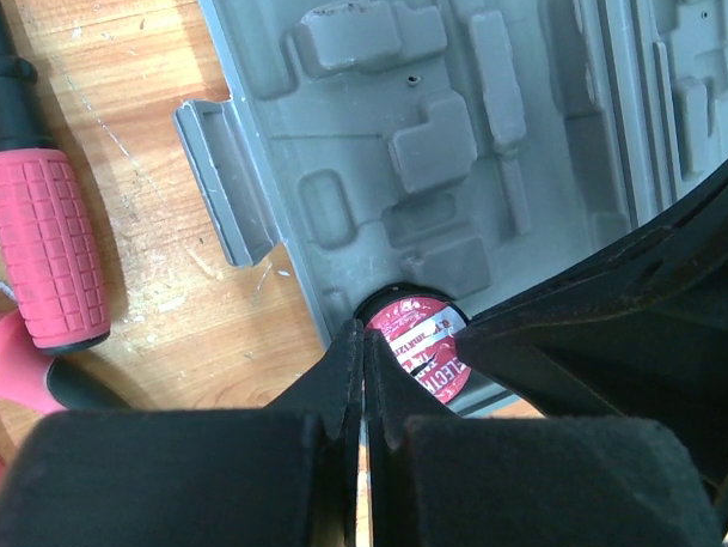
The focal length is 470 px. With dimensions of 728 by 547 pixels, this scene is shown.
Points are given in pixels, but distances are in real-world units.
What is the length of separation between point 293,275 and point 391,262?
34mm

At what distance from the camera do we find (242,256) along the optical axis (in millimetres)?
117

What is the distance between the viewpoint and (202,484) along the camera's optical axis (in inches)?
1.22

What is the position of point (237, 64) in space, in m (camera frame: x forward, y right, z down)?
(0.126, -0.034, -0.056)

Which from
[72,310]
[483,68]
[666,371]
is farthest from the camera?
[483,68]

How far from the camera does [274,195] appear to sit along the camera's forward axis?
13.2 cm

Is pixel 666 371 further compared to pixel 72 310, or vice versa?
pixel 72 310

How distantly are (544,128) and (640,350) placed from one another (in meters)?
0.096

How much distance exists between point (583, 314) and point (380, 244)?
73 mm

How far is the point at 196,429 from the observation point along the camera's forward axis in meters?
0.033

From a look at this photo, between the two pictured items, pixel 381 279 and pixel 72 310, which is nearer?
pixel 72 310

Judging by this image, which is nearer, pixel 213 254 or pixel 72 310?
pixel 72 310

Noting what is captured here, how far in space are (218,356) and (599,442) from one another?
0.146m

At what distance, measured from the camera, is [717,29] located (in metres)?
0.171

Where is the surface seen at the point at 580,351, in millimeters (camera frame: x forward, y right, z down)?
(113, 53, 19)

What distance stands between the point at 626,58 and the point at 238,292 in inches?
5.92

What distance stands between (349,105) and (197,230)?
0.063m

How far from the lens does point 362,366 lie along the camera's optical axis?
0.354 ft

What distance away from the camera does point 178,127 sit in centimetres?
10.9

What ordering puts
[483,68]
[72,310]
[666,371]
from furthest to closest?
[483,68] > [72,310] > [666,371]

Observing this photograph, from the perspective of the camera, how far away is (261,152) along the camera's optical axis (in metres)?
0.129

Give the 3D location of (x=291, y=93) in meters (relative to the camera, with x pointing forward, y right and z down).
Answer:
(0.141, -0.022, -0.054)

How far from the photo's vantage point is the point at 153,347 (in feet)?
0.511
